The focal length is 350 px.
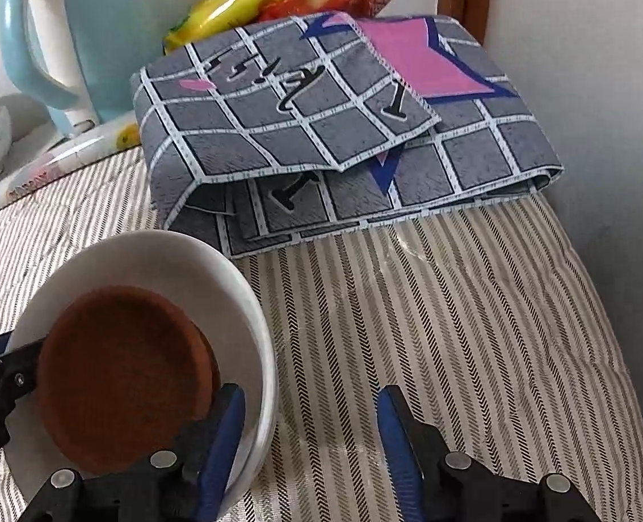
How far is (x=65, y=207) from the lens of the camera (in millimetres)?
234

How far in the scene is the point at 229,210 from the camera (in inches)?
7.48

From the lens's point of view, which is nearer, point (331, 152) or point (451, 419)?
point (451, 419)

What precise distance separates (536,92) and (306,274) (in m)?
0.351

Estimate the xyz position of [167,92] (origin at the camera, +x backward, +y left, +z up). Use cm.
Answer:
(-18.9, 9.5, 11.0)

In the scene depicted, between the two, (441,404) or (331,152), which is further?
(331,152)

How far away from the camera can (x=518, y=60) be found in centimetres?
31.9

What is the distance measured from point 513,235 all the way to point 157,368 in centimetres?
20.1

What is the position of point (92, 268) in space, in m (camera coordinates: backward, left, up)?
(-0.126, 0.097, 0.000)

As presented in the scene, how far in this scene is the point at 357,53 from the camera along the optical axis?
20.7 cm

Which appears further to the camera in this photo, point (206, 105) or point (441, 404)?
point (206, 105)

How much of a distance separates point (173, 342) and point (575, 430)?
0.618ft

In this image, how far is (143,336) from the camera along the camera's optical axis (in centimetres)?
11.5

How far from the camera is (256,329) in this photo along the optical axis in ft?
0.337

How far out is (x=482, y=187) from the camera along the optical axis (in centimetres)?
19.0

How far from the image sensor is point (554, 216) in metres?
0.202

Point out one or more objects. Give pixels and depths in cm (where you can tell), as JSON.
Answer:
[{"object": "white bowl", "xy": [169, 264], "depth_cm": 12.9}, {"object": "folded grey checked cloth", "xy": [334, 117], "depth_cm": 20.4}, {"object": "pale blue kettle", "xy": [79, 26]}, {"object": "brown dish", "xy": [124, 372], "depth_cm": 11.0}]

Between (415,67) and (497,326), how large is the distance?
17.3cm
